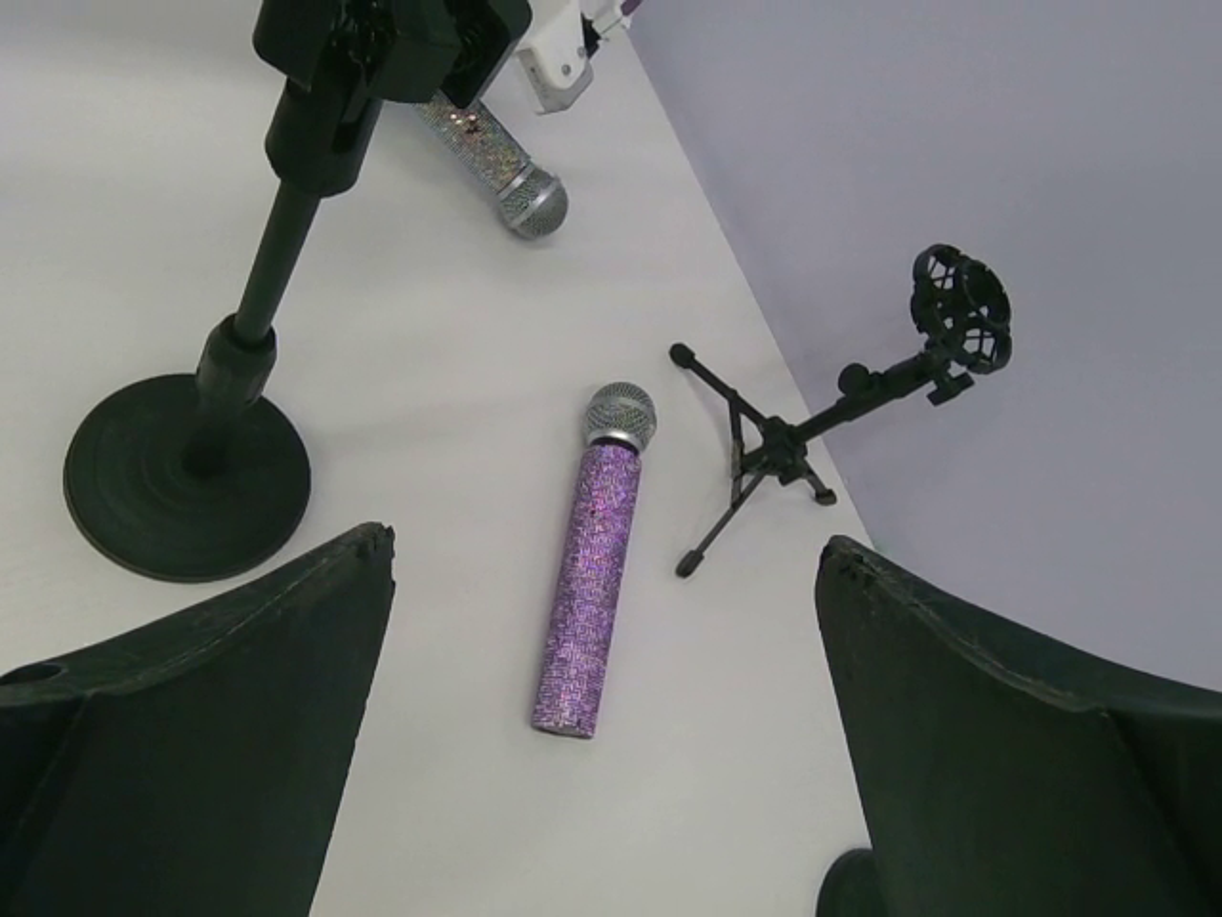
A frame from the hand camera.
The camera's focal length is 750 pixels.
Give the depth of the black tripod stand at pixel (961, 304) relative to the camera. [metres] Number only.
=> 0.501
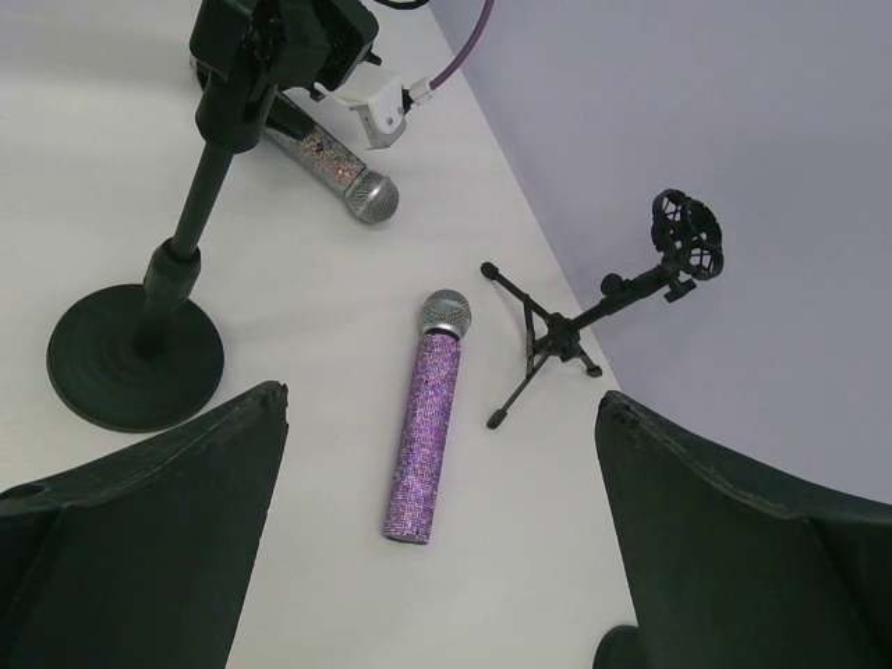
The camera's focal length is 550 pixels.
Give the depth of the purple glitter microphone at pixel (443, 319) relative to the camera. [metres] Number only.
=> 0.510
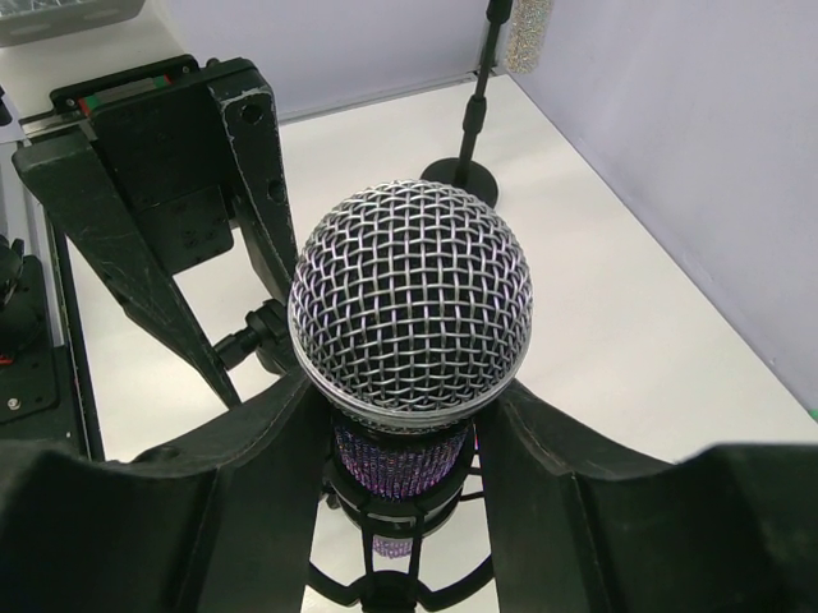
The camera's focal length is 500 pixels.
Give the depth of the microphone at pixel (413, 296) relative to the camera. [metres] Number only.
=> 0.095
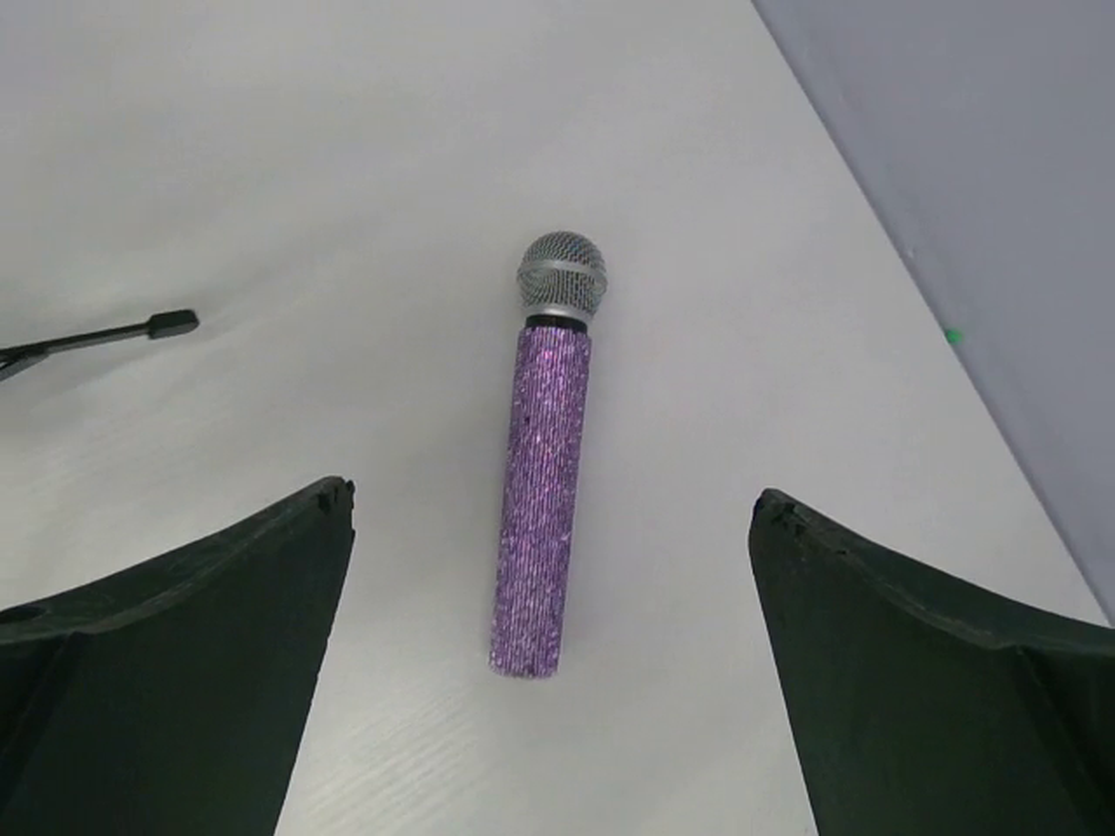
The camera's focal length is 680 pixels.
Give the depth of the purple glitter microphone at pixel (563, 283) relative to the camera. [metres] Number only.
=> 0.363
